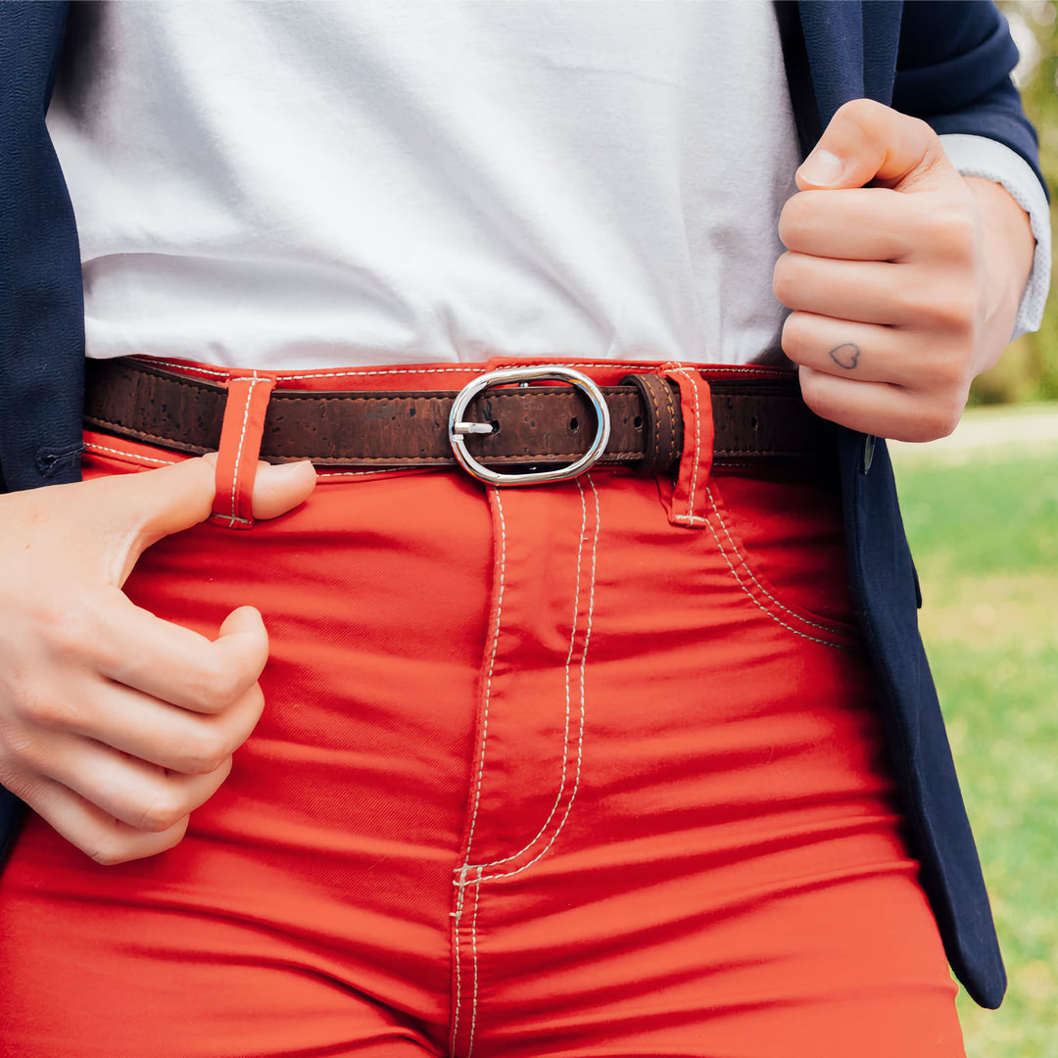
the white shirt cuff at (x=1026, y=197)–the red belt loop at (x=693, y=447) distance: 0.181 metres
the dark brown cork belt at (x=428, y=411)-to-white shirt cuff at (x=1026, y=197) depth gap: 0.085 metres
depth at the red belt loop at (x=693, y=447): 0.532 metres
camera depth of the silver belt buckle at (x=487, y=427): 0.514 metres
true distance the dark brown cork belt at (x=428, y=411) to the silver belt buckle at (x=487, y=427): 0.020 metres
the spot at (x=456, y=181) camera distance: 0.538 metres
